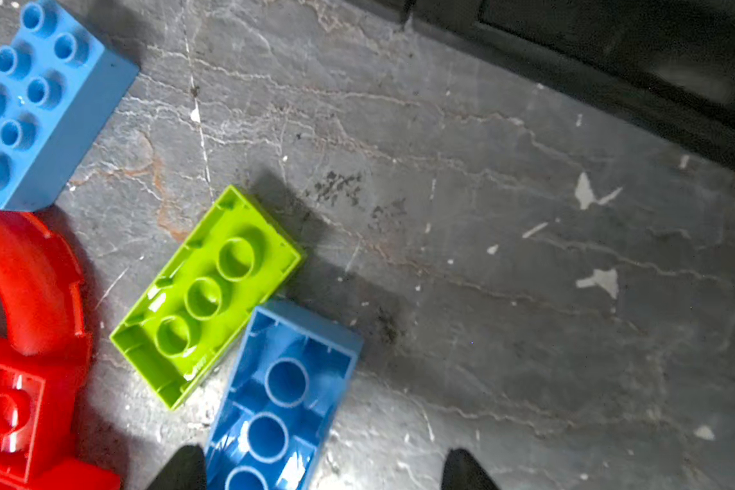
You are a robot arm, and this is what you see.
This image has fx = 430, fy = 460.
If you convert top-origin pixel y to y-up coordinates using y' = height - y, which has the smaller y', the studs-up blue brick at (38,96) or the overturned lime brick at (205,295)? the overturned lime brick
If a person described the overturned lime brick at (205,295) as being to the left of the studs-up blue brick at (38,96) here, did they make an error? yes
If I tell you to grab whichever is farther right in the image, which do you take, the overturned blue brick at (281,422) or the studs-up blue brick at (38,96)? the overturned blue brick
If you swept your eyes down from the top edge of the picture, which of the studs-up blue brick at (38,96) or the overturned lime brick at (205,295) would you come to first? the studs-up blue brick
